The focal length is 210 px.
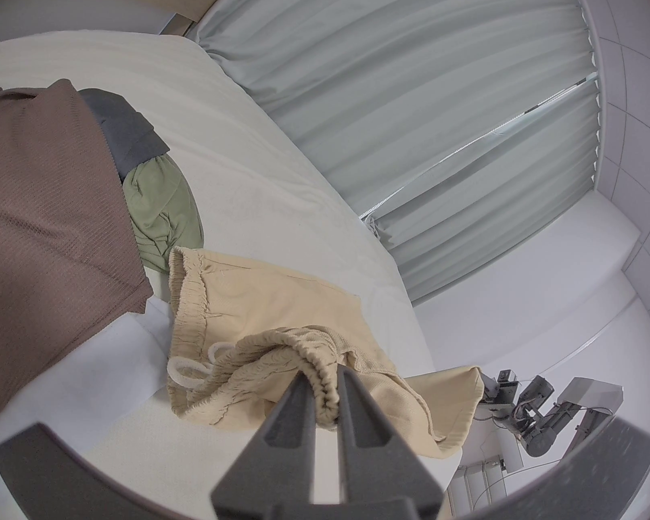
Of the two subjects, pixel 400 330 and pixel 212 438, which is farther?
pixel 400 330

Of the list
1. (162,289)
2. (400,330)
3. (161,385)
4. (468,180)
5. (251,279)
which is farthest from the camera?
(468,180)

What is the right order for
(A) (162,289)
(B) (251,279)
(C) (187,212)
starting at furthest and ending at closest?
(B) (251,279) > (C) (187,212) > (A) (162,289)

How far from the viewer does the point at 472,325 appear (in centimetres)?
181.3

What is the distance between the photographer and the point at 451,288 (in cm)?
201.5

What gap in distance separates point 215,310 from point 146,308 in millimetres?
64

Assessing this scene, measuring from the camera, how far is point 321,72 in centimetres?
78.1

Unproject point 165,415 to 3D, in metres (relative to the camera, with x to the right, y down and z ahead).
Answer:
(-0.123, 0.122, 0.113)

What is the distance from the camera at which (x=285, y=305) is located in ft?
0.954

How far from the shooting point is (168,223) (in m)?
0.182

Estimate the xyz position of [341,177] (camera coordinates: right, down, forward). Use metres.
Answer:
(0.097, -0.492, 1.202)

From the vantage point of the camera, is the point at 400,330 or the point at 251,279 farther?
the point at 400,330

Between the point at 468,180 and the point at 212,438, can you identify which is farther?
the point at 468,180

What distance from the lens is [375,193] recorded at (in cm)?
129.0

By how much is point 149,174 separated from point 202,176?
13.1cm

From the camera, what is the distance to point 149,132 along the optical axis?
0.184 metres

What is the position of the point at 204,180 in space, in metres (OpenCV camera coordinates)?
(-0.193, -0.127, 0.295)

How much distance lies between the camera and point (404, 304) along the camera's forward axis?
1138 millimetres

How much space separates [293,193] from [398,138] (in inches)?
32.49

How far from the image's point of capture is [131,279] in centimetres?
12.7

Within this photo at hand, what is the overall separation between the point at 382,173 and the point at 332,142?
0.358m

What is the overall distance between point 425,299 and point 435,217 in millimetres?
1065

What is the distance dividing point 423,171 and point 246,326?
4.438ft
